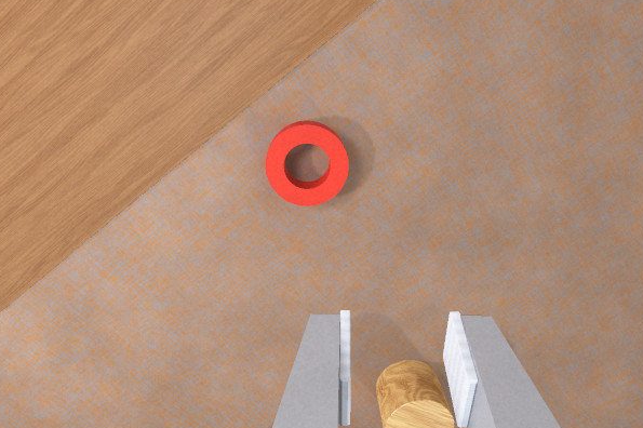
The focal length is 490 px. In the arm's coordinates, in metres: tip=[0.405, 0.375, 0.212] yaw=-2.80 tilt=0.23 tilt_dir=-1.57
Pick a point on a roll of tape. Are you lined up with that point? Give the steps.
Roll of tape: pixel (299, 187)
Where the gripper would land: (332, 122)
Gap right in the image ≈ -0.023 m
Gap up in the image ≈ -0.042 m
Image right, in the arm's axes = (cos(yaw), sin(yaw)) = (cos(-2.80), sin(-2.80)) = (-0.942, -0.335)
Image up, in the arm's axes = (-sin(yaw), cos(yaw)) = (0.335, -0.942)
Move = gap right * image right + gap up * image up = -0.023 * (-0.942, -0.335) + (-0.042) * (0.335, -0.942) = (0.008, 0.047) m
Goal = tip + move = (0.405, 0.375) + (0.008, 0.047) = (0.413, 0.422) m
Length of the move = sqrt(0.008^2 + 0.047^2) = 0.048 m
Lined up (within 0.02 m)? 0.048 >= 0.02, so no
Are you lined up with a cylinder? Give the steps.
Cylinder: pixel (414, 409)
Where the gripper would land: (332, 122)
Gap right in the image ≈ 0.059 m
Gap up in the image ≈ -0.207 m
Image right, in the arm's axes = (cos(yaw), sin(yaw)) = (cos(-2.80), sin(-2.80)) = (-0.942, -0.335)
Image up, in the arm's axes = (-sin(yaw), cos(yaw)) = (0.335, -0.942)
Move = gap right * image right + gap up * image up = 0.059 * (-0.942, -0.335) + (-0.207) * (0.335, -0.942) = (-0.125, 0.175) m
Goal = tip + move = (0.405, 0.375) + (-0.125, 0.175) = (0.280, 0.550) m
Length of the move = sqrt((-0.125)^2 + 0.175^2) = 0.215 m
Lined up (within 0.02 m)? 0.215 >= 0.02, so no
